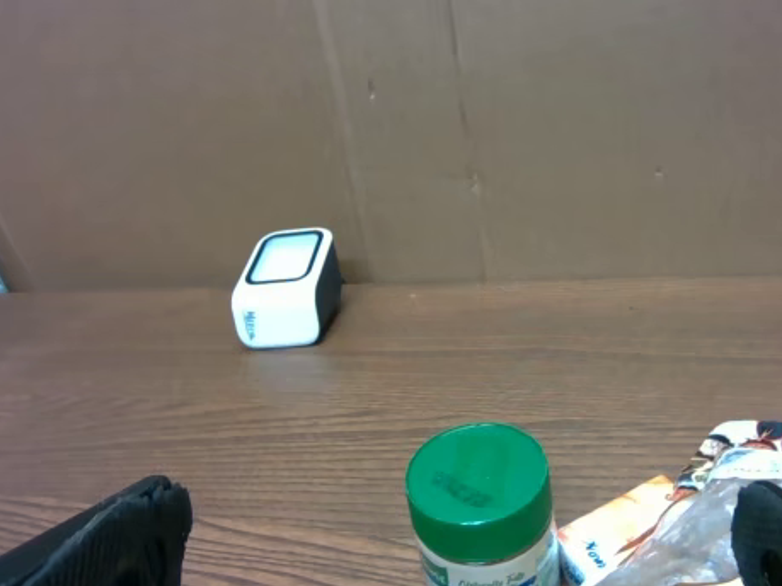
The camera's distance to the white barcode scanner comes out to 54.9 cm.
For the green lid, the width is 6.3 cm.
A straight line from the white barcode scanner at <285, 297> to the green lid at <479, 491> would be 37.3 cm long.
